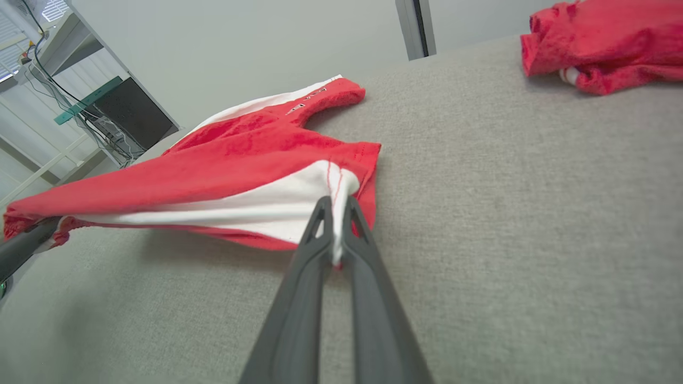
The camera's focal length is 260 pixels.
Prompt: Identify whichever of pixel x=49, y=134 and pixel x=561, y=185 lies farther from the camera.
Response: pixel x=49, y=134

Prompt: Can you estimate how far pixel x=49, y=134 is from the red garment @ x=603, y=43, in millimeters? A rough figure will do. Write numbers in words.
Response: three thousand four hundred eighteen millimetres

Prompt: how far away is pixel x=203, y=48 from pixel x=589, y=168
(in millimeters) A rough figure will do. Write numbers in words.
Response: nine hundred twenty-seven millimetres

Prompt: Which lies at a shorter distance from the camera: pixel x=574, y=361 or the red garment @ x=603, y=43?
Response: pixel x=574, y=361

